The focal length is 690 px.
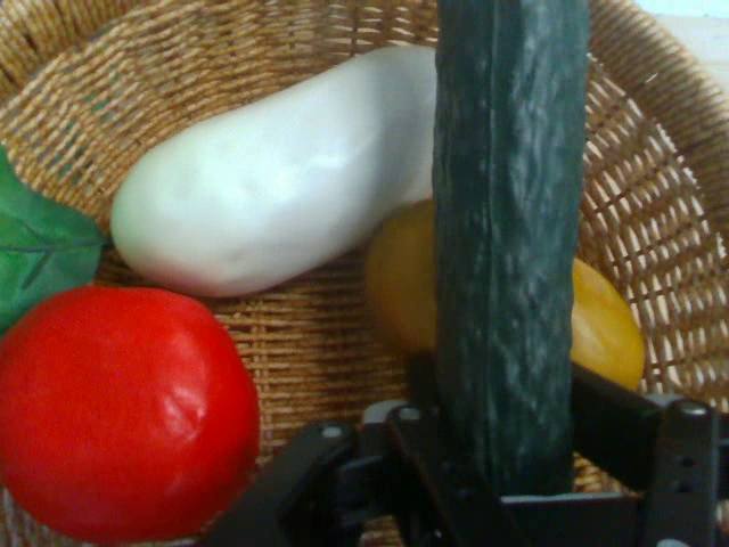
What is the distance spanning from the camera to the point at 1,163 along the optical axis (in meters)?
0.21

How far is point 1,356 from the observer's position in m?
0.18

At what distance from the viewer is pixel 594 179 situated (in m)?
0.25

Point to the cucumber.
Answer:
(506, 252)

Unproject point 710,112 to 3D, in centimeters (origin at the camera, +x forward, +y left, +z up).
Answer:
(21.0, -10.4, 4.9)

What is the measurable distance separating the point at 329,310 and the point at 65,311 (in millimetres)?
95

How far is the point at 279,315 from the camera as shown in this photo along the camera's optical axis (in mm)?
253

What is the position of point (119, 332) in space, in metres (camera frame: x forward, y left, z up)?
(0.183, 0.065, -0.016)

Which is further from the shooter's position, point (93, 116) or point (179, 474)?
point (93, 116)

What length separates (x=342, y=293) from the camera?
257 millimetres

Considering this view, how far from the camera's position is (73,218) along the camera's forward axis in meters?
0.22

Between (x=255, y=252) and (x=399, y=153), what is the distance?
55 millimetres

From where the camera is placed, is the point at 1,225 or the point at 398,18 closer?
the point at 1,225

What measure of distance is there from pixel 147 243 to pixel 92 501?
0.07 meters

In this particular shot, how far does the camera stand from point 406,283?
207 millimetres

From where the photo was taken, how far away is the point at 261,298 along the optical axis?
9.98 inches

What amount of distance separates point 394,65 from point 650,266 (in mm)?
111
